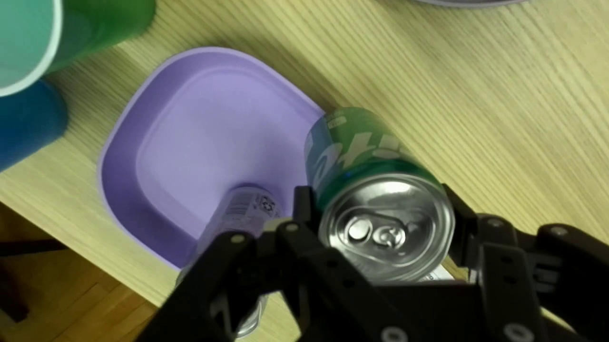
What distance is the purple dish at <205, 137> from the camera at? Round it. -> Its depth is about 28 centimeters.
What depth does the camera see the point at <250, 52> at? Round it. -> Around 25 centimeters.
checking depth order, the point at <385, 190> or the point at <233, 157> nearer the camera? -> The point at <385, 190>, it seems.
How far is the point at <250, 52> located from the point at <449, 81>? Round it. -> Just about 15 centimeters.
Distance of the purple dish at <205, 137> relative to the point at <385, 190>? Round it. -> My estimate is 18 centimeters.
Less than 40 centimeters from the camera: is that where the point at <449, 81> is? (yes/no) -> yes
